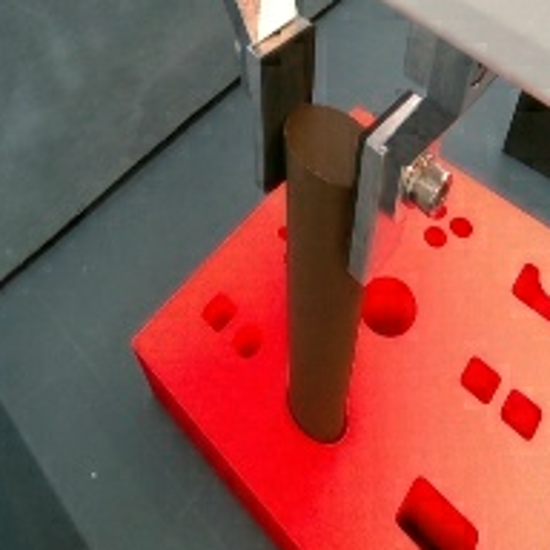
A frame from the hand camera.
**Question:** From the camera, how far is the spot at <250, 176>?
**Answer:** 16 inches

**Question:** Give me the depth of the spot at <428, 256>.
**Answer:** 11 inches

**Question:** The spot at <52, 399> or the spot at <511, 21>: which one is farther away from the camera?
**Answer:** The spot at <52, 399>

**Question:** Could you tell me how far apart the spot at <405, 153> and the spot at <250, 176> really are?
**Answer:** 12 inches

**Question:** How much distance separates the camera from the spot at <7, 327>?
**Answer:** 14 inches

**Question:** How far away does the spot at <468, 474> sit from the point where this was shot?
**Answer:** 9 inches

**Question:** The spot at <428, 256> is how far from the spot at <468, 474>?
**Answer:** 4 inches

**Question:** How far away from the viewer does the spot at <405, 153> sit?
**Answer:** 4 inches

